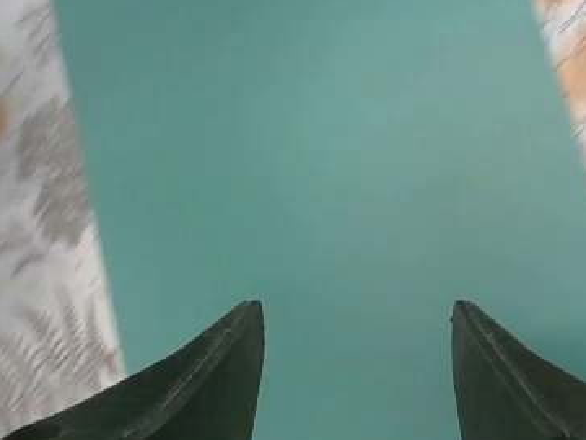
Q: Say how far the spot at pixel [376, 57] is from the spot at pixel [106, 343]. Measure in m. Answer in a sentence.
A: The actual distance between the spot at pixel [376, 57] and the spot at pixel [106, 343] is close to 0.216 m.
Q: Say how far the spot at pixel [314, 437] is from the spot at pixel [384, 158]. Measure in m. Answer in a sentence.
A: The actual distance between the spot at pixel [314, 437] and the spot at pixel [384, 158] is close to 0.129 m.
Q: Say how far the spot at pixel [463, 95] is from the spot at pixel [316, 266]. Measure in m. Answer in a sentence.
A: The actual distance between the spot at pixel [463, 95] and the spot at pixel [316, 266] is close to 0.099 m.
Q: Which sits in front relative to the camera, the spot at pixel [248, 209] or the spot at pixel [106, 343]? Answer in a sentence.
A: Of the spot at pixel [248, 209] and the spot at pixel [106, 343], nearest the camera position is the spot at pixel [248, 209].
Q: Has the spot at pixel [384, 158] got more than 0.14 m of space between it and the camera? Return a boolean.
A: True
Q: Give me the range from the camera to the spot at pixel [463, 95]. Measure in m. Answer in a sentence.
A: The estimated depth of the spot at pixel [463, 95] from the camera is 0.254 m.
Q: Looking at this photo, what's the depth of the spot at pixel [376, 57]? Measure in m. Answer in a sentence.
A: The picture puts the spot at pixel [376, 57] at a depth of 0.276 m.
